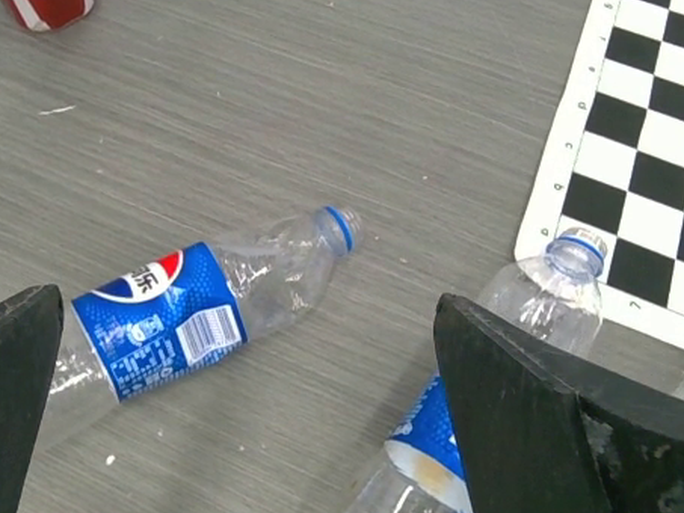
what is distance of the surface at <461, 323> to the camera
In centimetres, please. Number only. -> 13
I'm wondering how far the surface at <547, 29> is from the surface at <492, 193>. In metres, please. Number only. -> 0.16
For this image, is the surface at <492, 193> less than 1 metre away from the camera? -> yes
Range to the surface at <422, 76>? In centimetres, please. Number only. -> 48
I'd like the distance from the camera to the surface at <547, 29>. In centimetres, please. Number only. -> 52
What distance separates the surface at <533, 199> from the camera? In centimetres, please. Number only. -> 44
